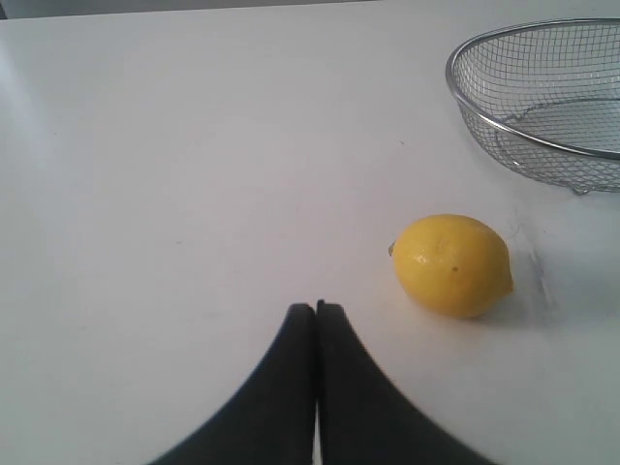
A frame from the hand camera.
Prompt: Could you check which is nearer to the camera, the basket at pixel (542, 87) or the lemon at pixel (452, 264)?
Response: lemon

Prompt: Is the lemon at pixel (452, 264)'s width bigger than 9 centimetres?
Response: No

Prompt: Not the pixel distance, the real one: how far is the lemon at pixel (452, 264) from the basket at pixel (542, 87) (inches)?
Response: 11.3

